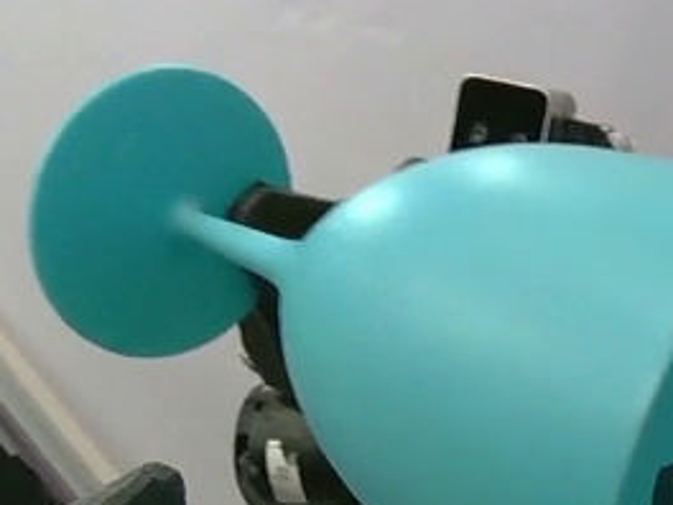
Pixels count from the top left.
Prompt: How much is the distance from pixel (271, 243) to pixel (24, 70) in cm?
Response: 62.4

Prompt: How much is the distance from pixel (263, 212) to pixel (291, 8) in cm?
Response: 48.2

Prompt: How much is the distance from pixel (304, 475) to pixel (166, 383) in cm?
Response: 43.9

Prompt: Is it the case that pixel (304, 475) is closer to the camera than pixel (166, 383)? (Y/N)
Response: Y

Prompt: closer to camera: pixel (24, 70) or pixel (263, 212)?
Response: pixel (263, 212)

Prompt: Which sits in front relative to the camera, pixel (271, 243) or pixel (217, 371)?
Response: pixel (271, 243)

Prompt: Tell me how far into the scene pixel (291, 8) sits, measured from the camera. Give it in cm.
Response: 73.6

